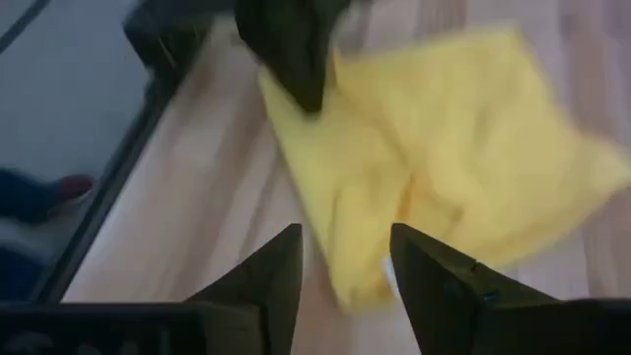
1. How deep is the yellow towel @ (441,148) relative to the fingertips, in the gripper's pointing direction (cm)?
14 cm
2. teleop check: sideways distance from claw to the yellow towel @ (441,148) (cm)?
Right 8 cm
